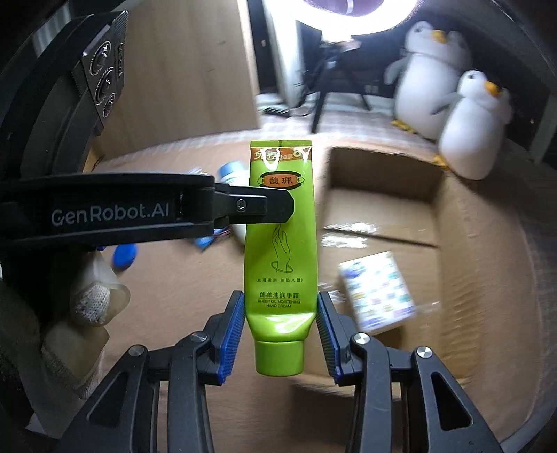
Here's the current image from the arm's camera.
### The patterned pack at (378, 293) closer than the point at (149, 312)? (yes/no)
yes

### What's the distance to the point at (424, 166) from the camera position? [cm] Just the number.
22.1

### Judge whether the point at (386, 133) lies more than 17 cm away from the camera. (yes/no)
yes

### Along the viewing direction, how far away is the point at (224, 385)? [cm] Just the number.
17.8

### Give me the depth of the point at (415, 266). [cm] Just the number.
21.0

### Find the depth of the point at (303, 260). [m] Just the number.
0.113

